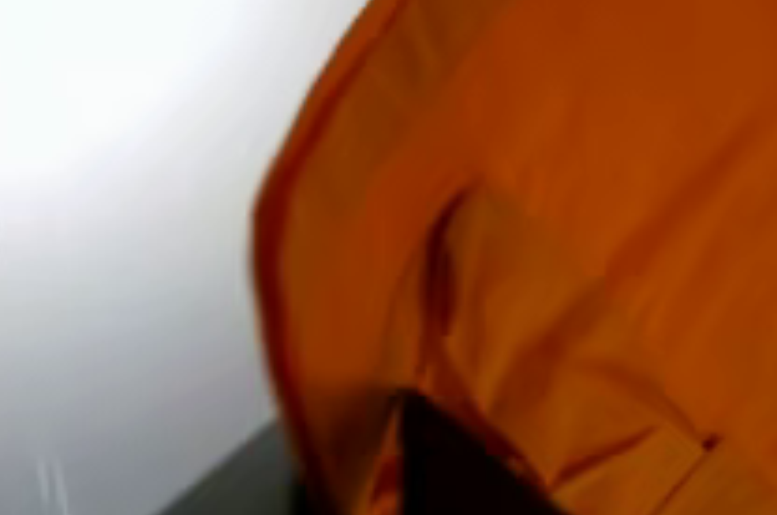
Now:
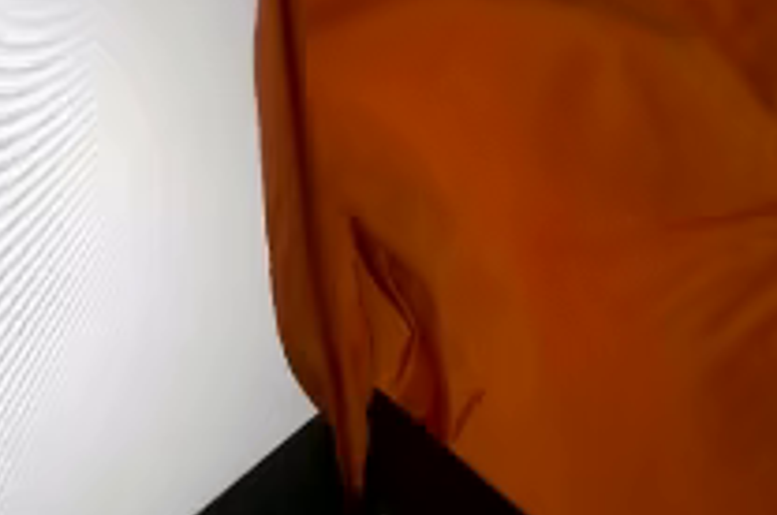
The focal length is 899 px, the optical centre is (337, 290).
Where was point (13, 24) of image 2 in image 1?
out of view
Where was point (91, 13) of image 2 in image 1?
out of view
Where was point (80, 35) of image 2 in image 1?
out of view
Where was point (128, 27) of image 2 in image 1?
out of view
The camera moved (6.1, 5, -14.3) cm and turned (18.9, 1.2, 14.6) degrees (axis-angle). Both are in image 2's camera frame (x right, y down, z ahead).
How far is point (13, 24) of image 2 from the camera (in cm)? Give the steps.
In image 1: out of view, so can't triangulate
Estimated depth ≈ 26.5 cm
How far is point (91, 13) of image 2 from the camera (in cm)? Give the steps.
In image 1: out of view, so can't triangulate
Estimated depth ≈ 27.6 cm
